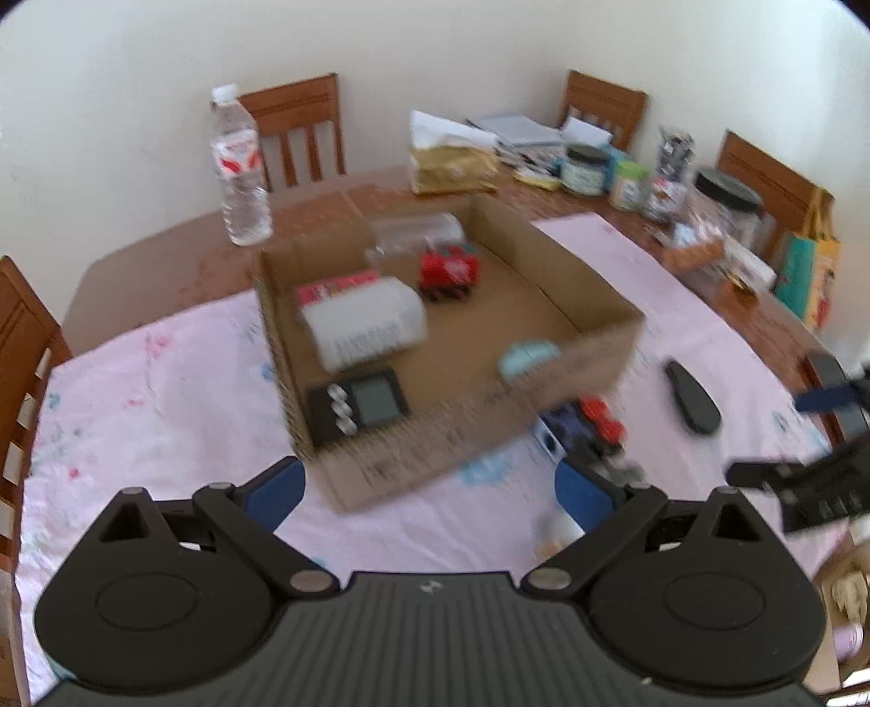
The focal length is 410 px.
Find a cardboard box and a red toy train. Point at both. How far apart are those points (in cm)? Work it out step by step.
Cardboard box: pixel (536, 290), depth ~ 38.2 cm
Red toy train: pixel (448, 268), depth ~ 34.8 cm
Offset across the image ~ 8.8 cm
Depth offset = 38.2 - 34.8 = 3.4 cm
Distance = sqrt(offset across the image**2 + depth offset**2) = sqrt(8.8**2 + 3.4**2) = 9.4 cm
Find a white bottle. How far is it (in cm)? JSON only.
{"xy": [234, 143], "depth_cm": 39.4}
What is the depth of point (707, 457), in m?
0.268
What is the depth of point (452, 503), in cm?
25.7
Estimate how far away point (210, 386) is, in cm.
32.0
